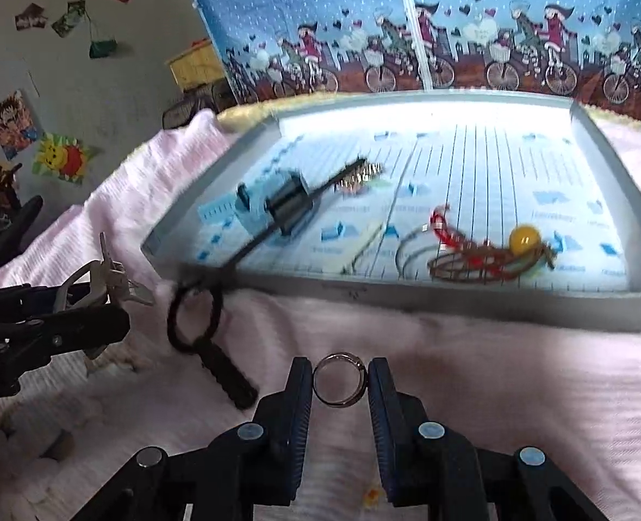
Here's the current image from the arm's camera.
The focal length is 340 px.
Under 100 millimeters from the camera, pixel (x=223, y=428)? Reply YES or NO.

NO.

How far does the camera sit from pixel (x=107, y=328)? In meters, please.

~0.130 meters.

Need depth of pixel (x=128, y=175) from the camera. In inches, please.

~15.9 inches.

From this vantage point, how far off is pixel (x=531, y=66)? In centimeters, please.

~64.9 centimeters.

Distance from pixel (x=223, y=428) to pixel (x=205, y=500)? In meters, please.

~0.093 meters.

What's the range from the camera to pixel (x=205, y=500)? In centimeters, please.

~5.1 centimeters.

